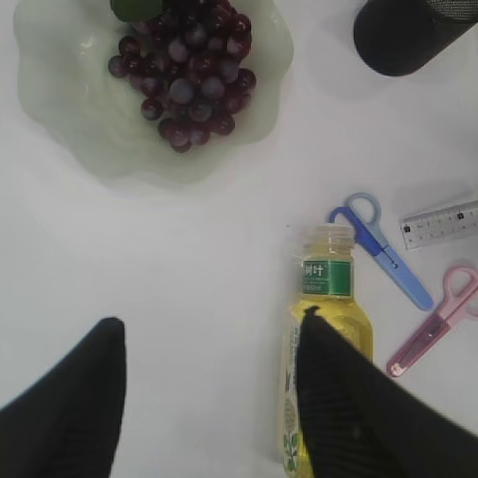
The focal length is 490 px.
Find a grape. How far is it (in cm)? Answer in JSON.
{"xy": [181, 92], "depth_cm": 37.4}
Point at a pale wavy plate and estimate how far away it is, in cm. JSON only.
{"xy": [67, 37], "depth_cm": 41.9}
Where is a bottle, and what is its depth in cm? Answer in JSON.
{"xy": [328, 261], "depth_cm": 39.4}
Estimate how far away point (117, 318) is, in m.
0.423
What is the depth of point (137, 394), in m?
0.417
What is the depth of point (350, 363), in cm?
9.3
